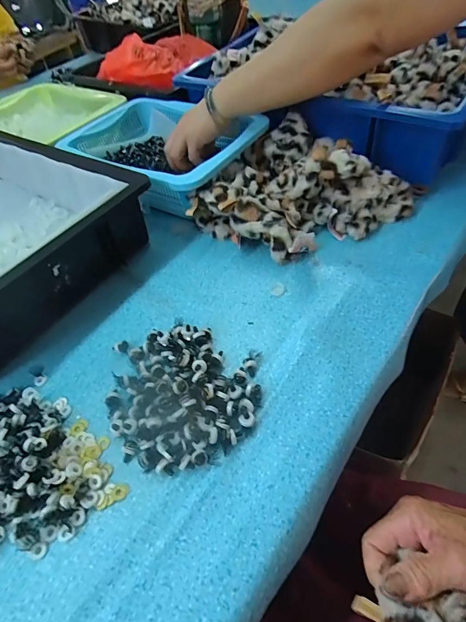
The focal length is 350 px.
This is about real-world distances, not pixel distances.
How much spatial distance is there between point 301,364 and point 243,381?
0.189 feet

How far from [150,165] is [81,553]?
0.537m

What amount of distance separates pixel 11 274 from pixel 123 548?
26.2 cm

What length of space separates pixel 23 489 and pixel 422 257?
1.478 feet

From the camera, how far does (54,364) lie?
0.372 meters

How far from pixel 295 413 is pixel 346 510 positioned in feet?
0.501

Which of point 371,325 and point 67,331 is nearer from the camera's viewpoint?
point 371,325

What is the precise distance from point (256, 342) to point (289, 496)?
0.472 ft

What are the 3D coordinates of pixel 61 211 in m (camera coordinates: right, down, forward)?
(-0.260, -0.150, 0.533)

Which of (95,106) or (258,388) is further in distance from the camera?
(95,106)

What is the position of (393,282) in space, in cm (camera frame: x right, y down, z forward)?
(17.3, -3.0, 38.0)

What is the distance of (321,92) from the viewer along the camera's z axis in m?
0.441

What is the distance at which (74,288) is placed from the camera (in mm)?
407

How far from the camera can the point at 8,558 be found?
0.262 meters

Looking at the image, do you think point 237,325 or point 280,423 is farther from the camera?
point 237,325

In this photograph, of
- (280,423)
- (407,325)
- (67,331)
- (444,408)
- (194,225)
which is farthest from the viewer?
(444,408)

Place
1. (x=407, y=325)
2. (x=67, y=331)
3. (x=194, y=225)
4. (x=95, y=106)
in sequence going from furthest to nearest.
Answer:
1. (x=95, y=106)
2. (x=194, y=225)
3. (x=67, y=331)
4. (x=407, y=325)

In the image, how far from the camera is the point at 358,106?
43.3 centimetres

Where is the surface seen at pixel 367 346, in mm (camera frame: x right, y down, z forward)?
(131, 34, 340)

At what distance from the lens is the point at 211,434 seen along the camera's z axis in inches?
11.50

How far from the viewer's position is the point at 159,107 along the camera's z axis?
59.8 centimetres

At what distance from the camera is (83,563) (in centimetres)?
25.5

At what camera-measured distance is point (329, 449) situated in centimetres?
28.5
